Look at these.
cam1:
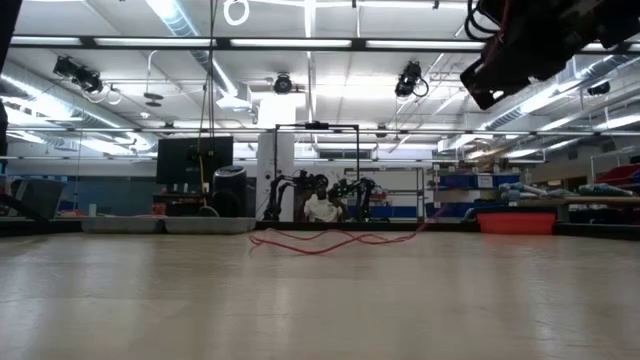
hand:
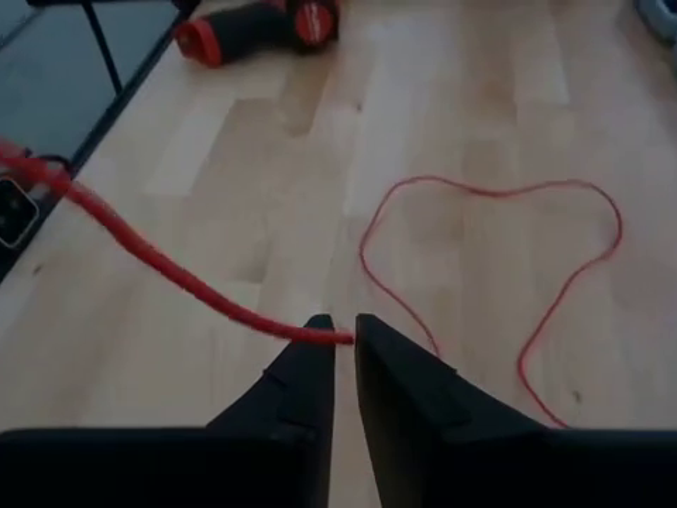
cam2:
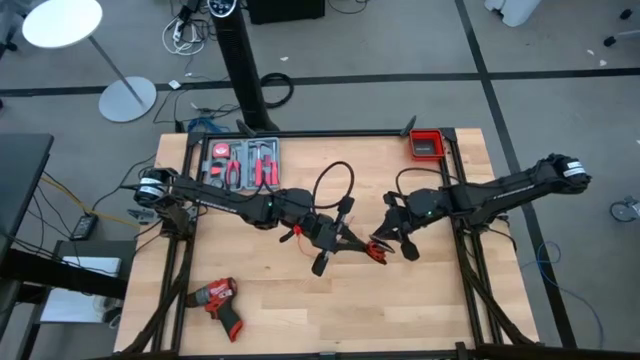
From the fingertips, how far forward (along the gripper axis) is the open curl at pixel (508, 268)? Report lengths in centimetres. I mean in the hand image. Moving straight along its axis, the tool tip reaches the level of the open curl at pixel (508, 268) after 17.4 cm.
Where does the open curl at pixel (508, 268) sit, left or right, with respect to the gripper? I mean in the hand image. Horizontally, the open curl at pixel (508, 268) is offset from the gripper to the right.
